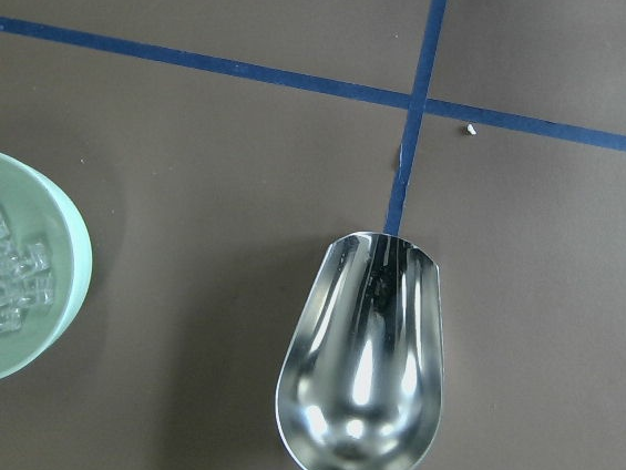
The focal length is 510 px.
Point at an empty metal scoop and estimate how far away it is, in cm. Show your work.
Pixel: (361, 375)
Opposite edges: (287, 353), (442, 353)
Span in the image = 442 - 287 = 155 px
True span ≈ 9.7 cm
Depth = focal length · true span / span in the image = 510 · 9.7 / 155 = 31.9 cm
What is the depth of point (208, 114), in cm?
34.5
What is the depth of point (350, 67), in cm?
34.3
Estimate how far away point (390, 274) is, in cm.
32.5
